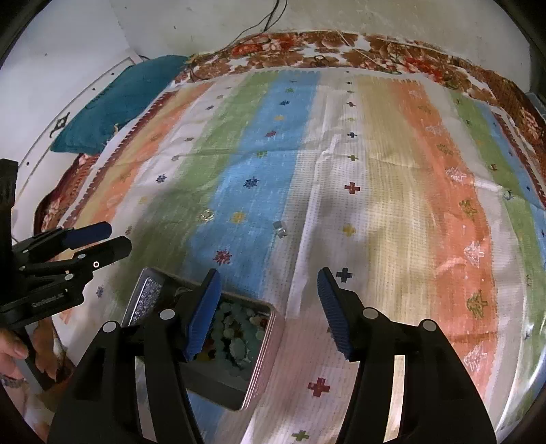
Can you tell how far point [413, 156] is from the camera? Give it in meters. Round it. 0.26 m
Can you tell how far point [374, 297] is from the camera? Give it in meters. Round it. 0.18 m
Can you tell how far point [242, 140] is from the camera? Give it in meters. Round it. 0.36 m
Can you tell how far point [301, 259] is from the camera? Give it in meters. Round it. 0.23 m
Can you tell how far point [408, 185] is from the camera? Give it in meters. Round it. 0.24 m
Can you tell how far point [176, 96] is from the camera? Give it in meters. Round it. 0.59 m
